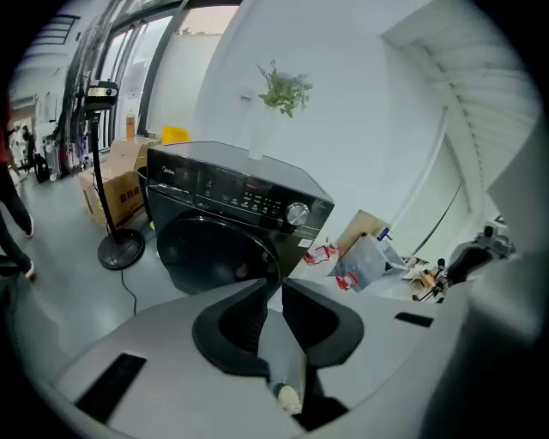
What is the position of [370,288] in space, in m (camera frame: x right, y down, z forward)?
(0.948, 0.702, 1.033)

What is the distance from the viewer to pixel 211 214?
13.73 inches

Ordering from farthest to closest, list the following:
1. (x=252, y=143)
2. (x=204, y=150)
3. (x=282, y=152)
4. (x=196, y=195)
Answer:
(x=282, y=152)
(x=252, y=143)
(x=204, y=150)
(x=196, y=195)

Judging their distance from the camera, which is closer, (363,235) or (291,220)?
(291,220)

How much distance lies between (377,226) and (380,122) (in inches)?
43.73

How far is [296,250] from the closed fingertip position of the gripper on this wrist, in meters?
0.34

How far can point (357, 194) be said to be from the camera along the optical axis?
1.10 meters

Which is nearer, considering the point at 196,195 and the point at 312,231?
the point at 196,195

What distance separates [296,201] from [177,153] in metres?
0.34

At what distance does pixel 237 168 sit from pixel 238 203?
0.295 feet

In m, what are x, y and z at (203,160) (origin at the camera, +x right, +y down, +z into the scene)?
(-0.176, -0.143, 0.282)

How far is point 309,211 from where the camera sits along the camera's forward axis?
13.60 inches

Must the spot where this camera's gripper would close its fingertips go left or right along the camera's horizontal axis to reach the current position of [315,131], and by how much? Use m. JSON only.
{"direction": "right", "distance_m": 0.288}

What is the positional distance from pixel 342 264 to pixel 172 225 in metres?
1.71

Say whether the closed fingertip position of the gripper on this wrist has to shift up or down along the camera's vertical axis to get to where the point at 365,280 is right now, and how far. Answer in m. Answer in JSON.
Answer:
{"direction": "down", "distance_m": 0.568}

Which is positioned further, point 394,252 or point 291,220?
point 394,252

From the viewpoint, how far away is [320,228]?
38.6cm

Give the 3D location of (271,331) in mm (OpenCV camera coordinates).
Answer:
(-23, 733, 683)

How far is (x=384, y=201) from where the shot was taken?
3.757 feet

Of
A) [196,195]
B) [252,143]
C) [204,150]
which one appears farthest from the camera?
[252,143]

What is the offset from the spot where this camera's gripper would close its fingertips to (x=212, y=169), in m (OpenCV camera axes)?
(-0.160, -0.173, 0.176)

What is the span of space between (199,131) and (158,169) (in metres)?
0.80

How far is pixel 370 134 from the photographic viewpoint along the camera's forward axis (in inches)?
32.21

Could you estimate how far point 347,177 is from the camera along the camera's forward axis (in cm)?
101.6

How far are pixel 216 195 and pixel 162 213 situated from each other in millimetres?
237

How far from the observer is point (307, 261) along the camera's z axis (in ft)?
2.13

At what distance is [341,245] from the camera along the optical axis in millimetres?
1434
